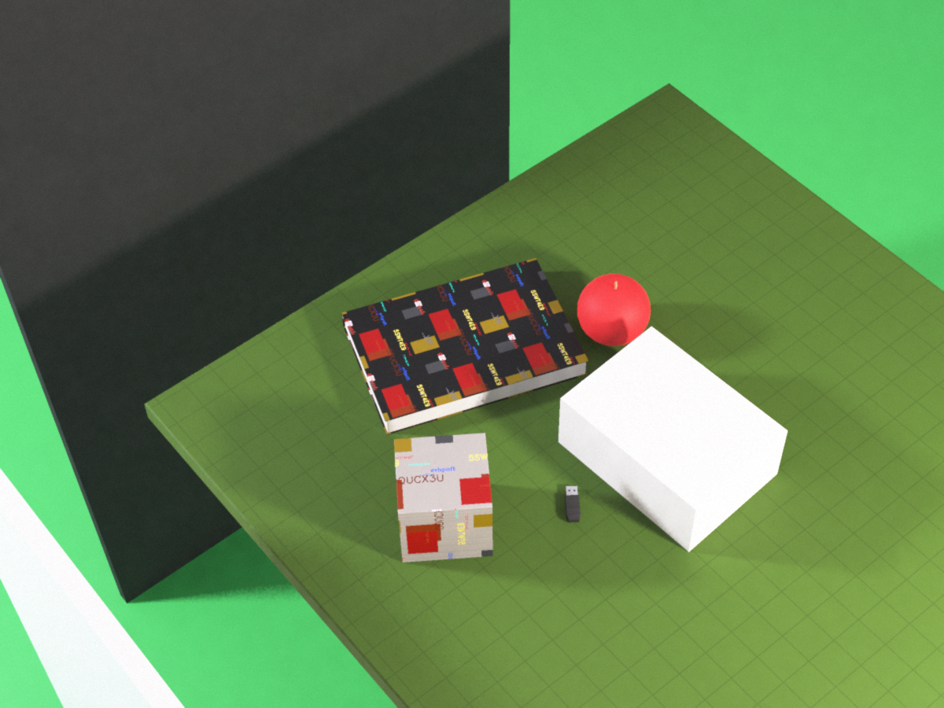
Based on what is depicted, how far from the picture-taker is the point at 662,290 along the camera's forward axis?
185.0cm

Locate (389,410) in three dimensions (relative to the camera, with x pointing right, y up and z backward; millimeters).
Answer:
(-88, -60, -1721)

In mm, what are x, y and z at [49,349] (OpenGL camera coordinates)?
(-552, 6, -2112)

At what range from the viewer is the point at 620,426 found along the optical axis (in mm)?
1636

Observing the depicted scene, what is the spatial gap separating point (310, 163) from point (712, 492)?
2.887 feet

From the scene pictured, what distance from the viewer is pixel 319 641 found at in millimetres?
2572

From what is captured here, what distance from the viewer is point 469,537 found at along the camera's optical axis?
160.6cm

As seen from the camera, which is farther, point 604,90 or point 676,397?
point 604,90

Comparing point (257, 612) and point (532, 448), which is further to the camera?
point (257, 612)

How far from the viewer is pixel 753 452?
5.296 ft

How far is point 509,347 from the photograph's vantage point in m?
1.770

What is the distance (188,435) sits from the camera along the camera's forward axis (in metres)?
1.736

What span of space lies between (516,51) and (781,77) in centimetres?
55.6

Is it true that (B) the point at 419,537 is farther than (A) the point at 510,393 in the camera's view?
No

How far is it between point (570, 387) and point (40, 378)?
784mm

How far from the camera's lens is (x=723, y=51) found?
3405mm

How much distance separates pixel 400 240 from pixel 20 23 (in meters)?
0.845

